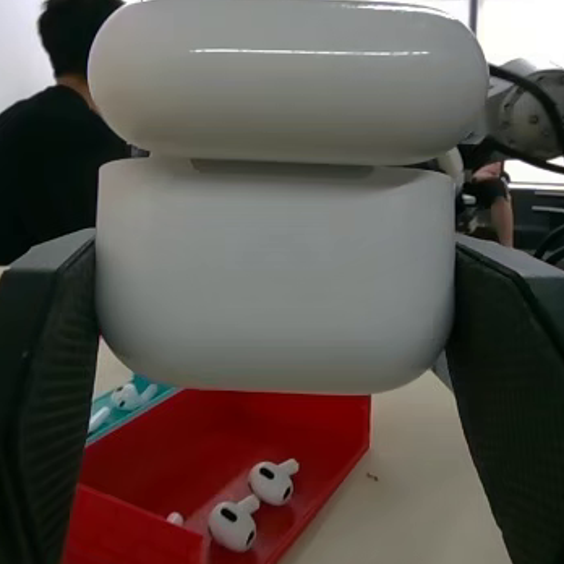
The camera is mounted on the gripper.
- Let's figure out how wide the earbud near 269,480 is. [m] Number only.
= 0.019
- Say the depth of the earbud near 269,480. [m] Number only.
= 0.268
